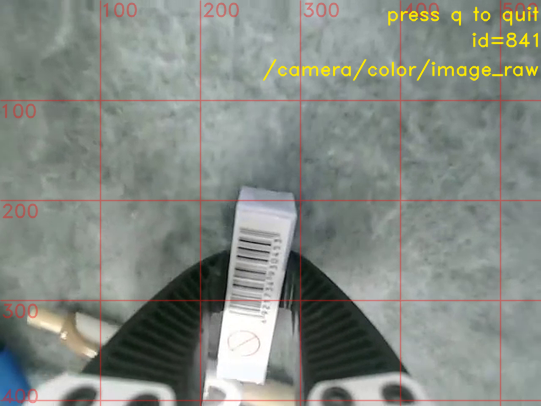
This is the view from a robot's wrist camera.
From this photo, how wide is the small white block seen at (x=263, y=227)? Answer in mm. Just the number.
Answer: 16
